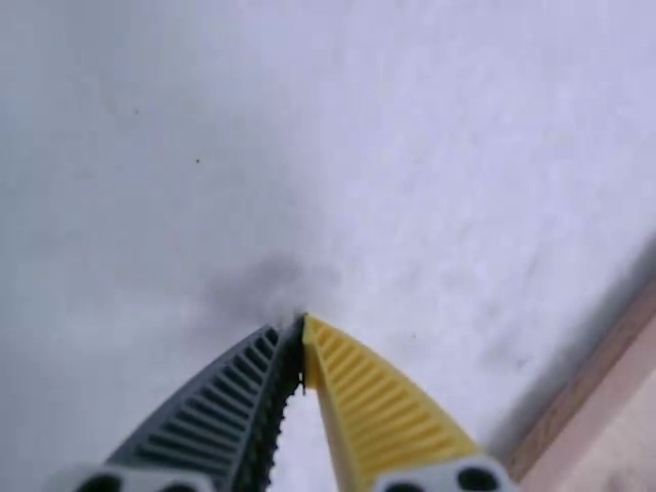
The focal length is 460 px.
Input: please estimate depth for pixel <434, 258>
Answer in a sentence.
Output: Its depth is about 4.8 inches.
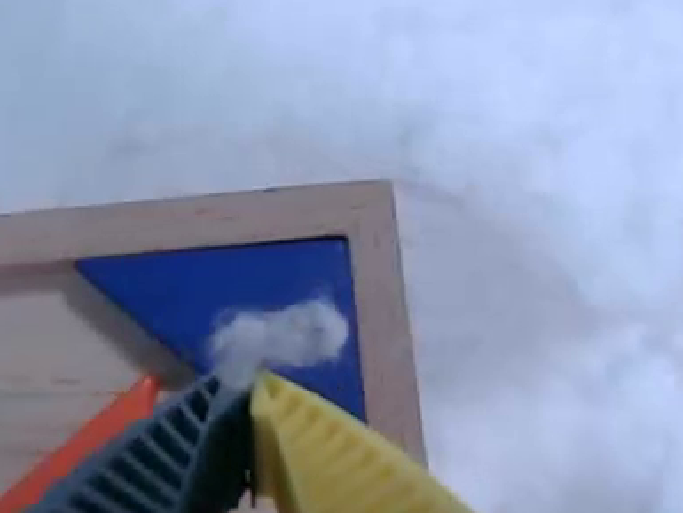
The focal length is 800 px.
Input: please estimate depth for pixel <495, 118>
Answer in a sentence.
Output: Its depth is about 6.3 inches.
